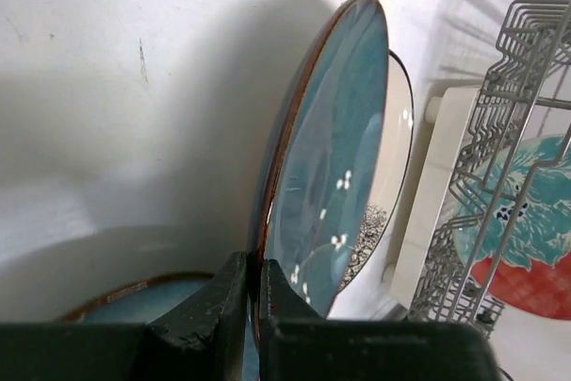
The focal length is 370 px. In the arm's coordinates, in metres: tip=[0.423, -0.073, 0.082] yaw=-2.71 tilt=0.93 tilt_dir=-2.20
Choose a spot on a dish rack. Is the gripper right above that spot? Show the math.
Dish rack: at (483, 107)
Spot straight below the gripper: (159, 215)
Offset right in the image ≈ 0.366 m
Offset up in the image ≈ 0.014 m
Image right, in the arm's axes = (cos(yaw), sin(yaw)) = (cos(-2.71), sin(-2.71)) = (-0.908, -0.418)
Image up, in the arm's axes = (-sin(yaw), cos(yaw)) = (0.418, -0.908)
Move = offset right × image right + offset up × image up = 0.366 × (-0.908, -0.418) + 0.014 × (0.418, -0.908) = (-0.326, -0.166) m
New position = tip + move = (0.423, -0.073) + (-0.326, -0.166) = (0.097, -0.239) m
Distance to move = √((-0.326)² + (-0.166)²) = 0.366 m
Lined up (within 0.02 m)? 0.366 ≥ 0.02, so no
